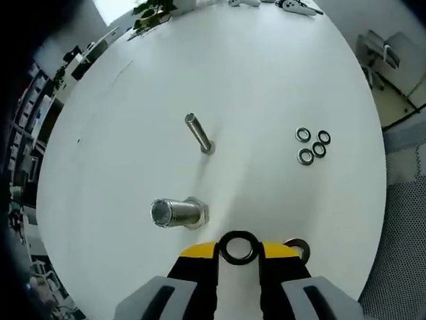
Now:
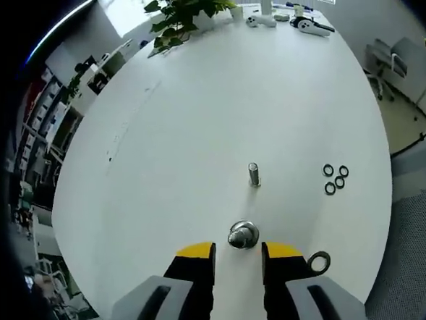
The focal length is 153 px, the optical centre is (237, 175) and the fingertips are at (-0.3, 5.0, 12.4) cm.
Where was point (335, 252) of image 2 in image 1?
[315, 238]
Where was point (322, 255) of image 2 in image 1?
[299, 245]
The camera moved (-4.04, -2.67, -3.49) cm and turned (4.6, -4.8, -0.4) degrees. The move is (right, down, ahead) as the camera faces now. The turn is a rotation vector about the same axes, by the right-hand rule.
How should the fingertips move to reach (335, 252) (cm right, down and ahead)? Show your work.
Same point in image 1: (315, 238)
Lens distortion: too large to triangulate
Depth by eye ≈ 15.9 cm
Right of the camera ≈ 13.6 cm
Down from the camera ≈ 10.6 cm
Offset = (right, down, depth) − fingertips = (13.6, 10.6, 15.9) − (-0.3, 5.0, 12.4) = (13.9, 5.6, 3.5) cm
Would closing now pinch that exact spot? no
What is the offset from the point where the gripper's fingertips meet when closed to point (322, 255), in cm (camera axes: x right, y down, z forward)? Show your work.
Same point in image 1: (299, 245)
Lens distortion: too large to triangulate
Depth by eye ≈ 16.1 cm
Right of the camera ≈ 11.4 cm
Down from the camera ≈ 10.8 cm
Offset = (right, down, depth) − fingertips = (11.4, 10.8, 16.1) − (-0.3, 5.0, 12.4) = (11.7, 5.8, 3.7) cm
Would closing now pinch that exact spot? no
